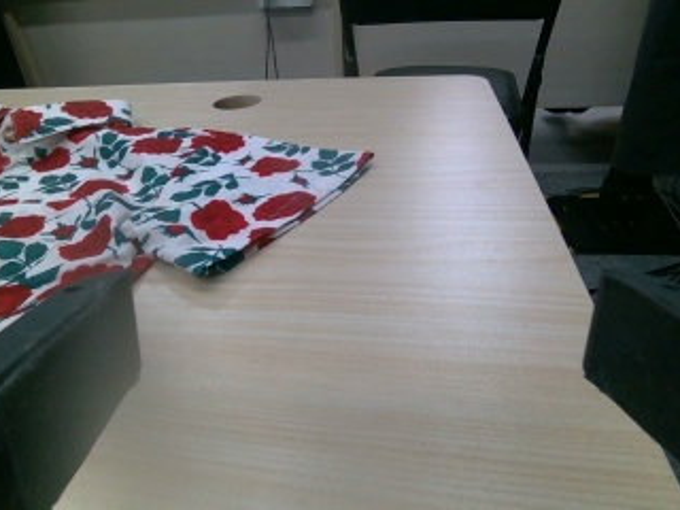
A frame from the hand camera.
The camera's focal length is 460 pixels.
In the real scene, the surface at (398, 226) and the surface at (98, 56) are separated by 1687 millimeters, point to point.
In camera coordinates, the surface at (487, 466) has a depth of 137 millimeters.
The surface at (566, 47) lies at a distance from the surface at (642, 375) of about 1551 millimeters.
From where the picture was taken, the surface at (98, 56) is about 1539 millimeters away.
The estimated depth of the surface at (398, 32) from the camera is 1402 millimeters.
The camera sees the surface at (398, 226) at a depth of 250 millimeters.
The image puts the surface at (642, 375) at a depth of 78 millimeters.
